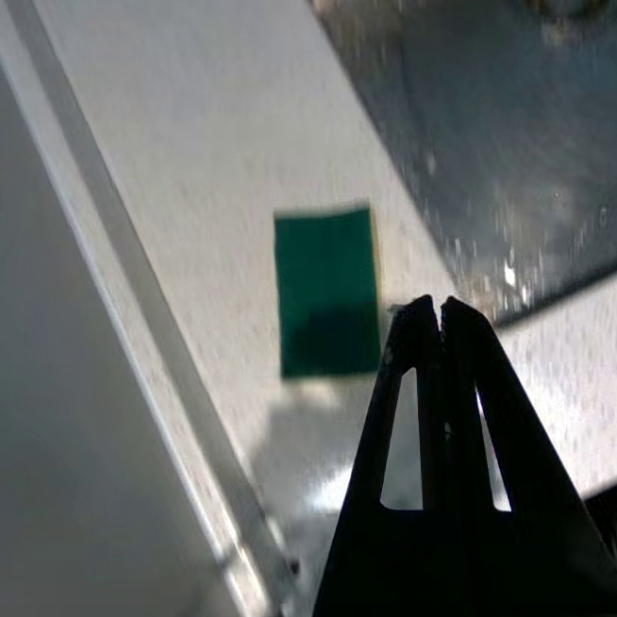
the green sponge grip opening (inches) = 2.1
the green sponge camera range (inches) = 12.9
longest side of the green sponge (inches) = 3.4
